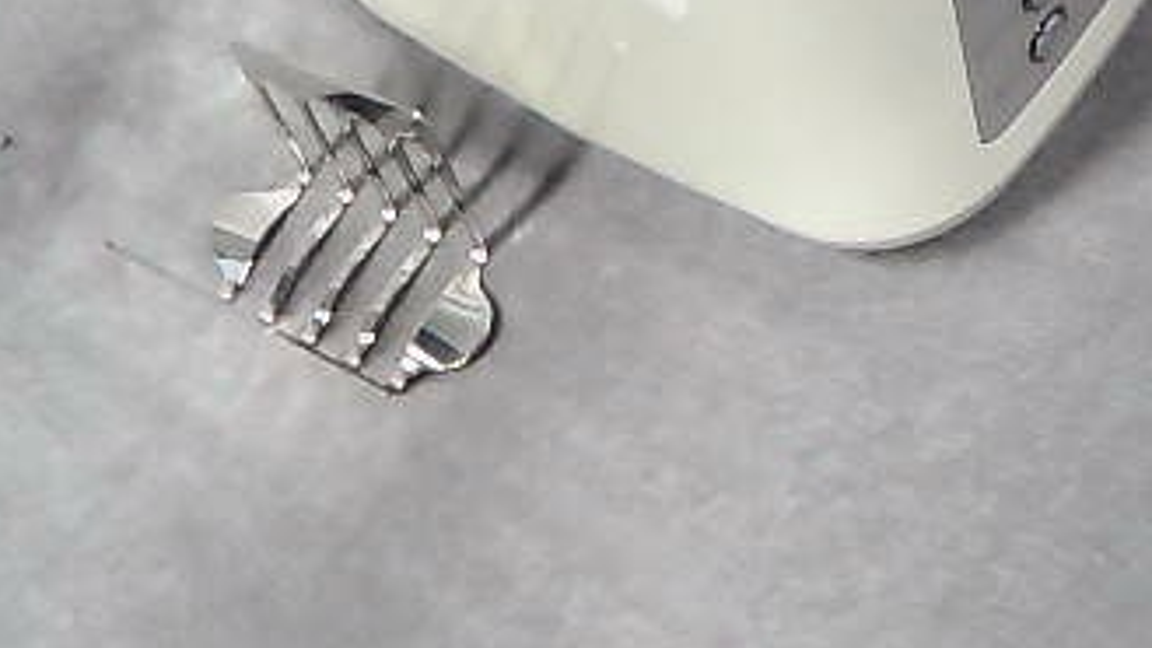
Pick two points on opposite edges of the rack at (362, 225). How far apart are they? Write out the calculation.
Actual span ≈ 8.5 cm
Edges: (312, 351), (399, 107)
Apparent span = √((399 - 312)² + (351 - 107)²) = 259 px
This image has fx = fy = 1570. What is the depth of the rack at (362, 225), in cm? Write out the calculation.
Distance from the camera = focal length · actual span / apparent span = 1570 · 8.5 / 259 = 51.5 cm
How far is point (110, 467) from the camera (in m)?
0.51
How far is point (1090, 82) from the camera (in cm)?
43.9
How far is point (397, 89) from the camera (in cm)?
52.1
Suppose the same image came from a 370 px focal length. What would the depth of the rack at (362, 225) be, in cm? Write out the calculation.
Distance from the camera = focal length · actual span / apparent span = 370 · 8.5 / 259 = 12.1 cm
